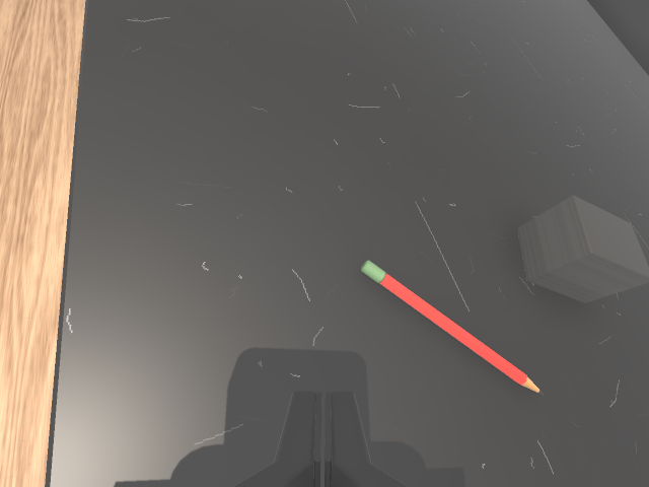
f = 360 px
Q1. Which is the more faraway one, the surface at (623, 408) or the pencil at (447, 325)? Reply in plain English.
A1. Between the pencil at (447, 325) and the surface at (623, 408), the one that lies farther from the camera is the surface at (623, 408).

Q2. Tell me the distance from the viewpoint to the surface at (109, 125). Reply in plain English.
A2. The surface at (109, 125) is at a depth of 20.9 centimeters.

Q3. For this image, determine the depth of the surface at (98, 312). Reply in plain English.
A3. Along the camera's viewing axis, the surface at (98, 312) is 16.3 centimeters out.

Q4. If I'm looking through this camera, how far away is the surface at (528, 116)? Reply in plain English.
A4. The surface at (528, 116) sits 44.9 centimeters from the camera.

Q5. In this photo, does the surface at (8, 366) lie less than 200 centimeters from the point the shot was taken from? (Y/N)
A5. Y

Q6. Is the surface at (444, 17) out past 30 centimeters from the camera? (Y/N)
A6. Y

